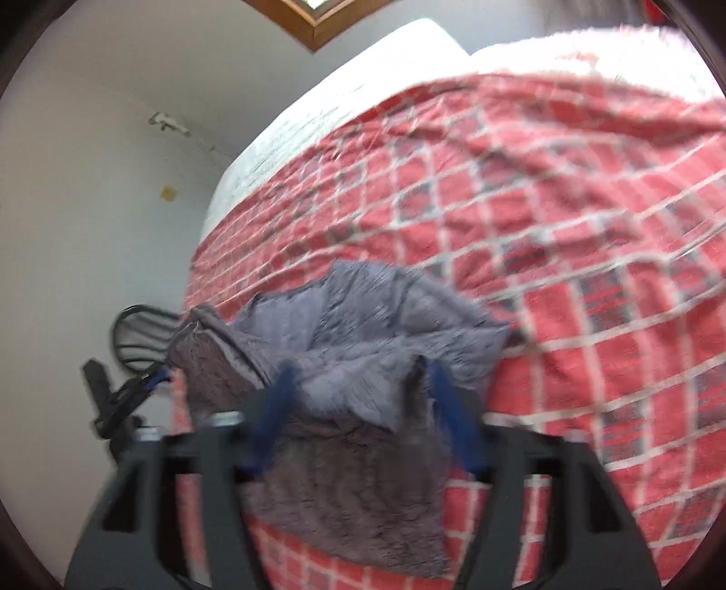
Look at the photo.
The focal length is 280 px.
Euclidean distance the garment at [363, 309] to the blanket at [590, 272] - 20.1 cm
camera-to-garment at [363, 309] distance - 25.9 cm
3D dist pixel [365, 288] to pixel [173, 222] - 153.2 cm
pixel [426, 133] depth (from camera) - 30.0 cm
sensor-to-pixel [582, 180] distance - 17.2 cm
